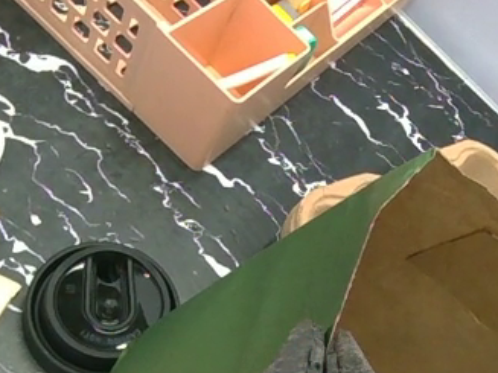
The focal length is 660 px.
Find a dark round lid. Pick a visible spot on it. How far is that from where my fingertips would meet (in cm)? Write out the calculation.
Where the fingertips would meet: at (323, 337), depth ≈ 14.9 cm
Dark round lid: at (101, 294), depth ≈ 38.5 cm
Forward = object depth - fingertip depth = 38.5 - 14.9 = 23.6 cm
Right of the fingertips ≈ -13.4 cm
Down from the fingertips ≈ 0.3 cm
Distance = √(forward² + right² + down²) = √(23.6² + (-13.4)² + 0.3²) = 27.1 cm
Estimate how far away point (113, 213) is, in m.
0.44
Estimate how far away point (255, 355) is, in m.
0.16
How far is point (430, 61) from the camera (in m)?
0.65
